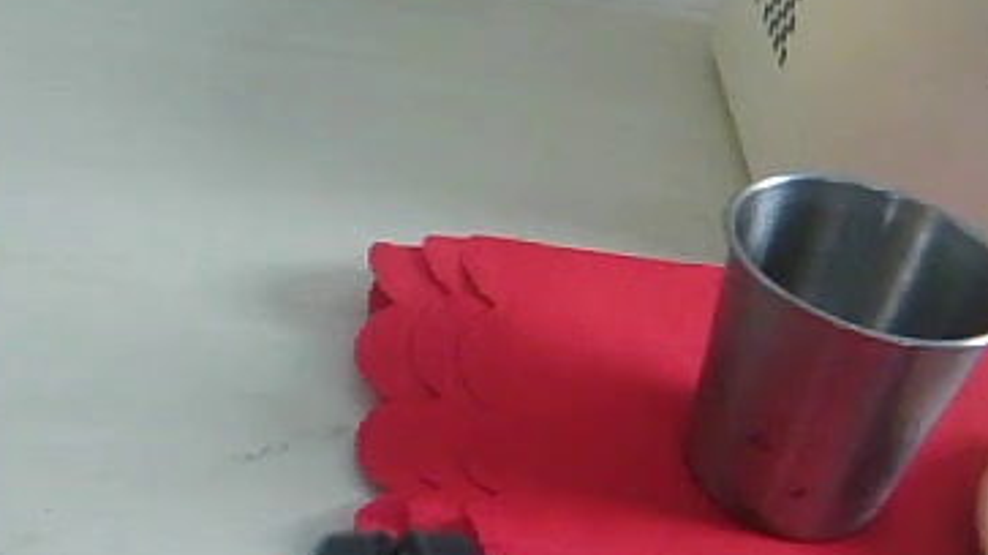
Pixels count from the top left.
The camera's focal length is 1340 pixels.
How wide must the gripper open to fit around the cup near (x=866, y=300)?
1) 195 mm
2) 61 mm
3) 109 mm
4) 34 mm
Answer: 2
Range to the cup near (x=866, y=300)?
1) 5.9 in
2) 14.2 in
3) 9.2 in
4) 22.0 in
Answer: 2
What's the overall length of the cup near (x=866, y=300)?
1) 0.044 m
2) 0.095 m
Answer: 2
